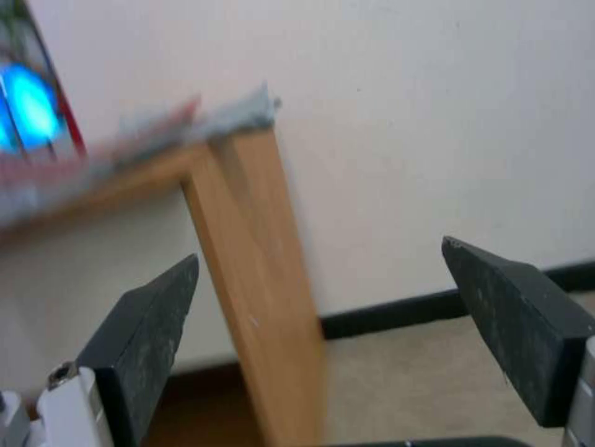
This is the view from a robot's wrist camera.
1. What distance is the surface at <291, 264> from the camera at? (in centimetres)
About 54 cm.
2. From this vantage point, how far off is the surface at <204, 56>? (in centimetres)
About 58 cm.
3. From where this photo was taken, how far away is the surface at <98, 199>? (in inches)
About 11 in.
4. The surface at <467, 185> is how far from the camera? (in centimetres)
About 61 cm.
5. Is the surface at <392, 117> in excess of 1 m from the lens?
No.
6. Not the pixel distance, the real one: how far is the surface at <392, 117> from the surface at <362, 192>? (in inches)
About 5 in.
